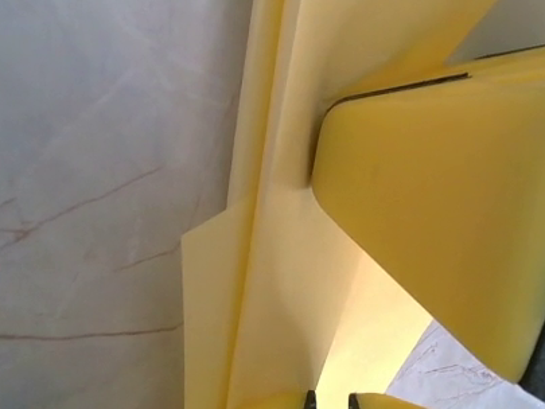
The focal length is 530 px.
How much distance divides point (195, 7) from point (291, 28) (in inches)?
0.54

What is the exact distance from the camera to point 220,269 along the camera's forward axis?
0.078m

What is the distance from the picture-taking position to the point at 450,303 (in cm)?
6.0

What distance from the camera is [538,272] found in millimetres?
52

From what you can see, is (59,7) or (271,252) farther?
(271,252)

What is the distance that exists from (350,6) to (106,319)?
5.5 centimetres

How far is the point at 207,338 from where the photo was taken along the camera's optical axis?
81mm

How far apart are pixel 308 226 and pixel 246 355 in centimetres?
2.3

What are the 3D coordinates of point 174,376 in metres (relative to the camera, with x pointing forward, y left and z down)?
(0.080, 0.014, 0.026)

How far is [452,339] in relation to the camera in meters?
0.140

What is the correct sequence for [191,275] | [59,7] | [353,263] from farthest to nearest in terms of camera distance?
[353,263], [191,275], [59,7]

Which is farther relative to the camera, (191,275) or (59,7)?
(191,275)

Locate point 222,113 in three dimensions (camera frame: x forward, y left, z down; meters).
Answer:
(0.071, 0.006, -0.012)

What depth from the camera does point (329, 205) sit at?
3.00 inches

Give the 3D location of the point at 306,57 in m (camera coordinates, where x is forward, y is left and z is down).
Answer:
(0.074, -0.005, -0.021)

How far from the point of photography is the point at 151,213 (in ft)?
0.225

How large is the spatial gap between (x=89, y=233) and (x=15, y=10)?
25 millimetres

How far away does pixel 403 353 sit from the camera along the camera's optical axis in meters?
0.121

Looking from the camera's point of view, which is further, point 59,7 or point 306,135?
point 306,135

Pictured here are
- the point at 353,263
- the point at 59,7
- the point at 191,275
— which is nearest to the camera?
the point at 59,7

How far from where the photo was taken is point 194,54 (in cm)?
6.6

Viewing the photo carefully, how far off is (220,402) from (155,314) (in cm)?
2.2

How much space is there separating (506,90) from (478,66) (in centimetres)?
3.5
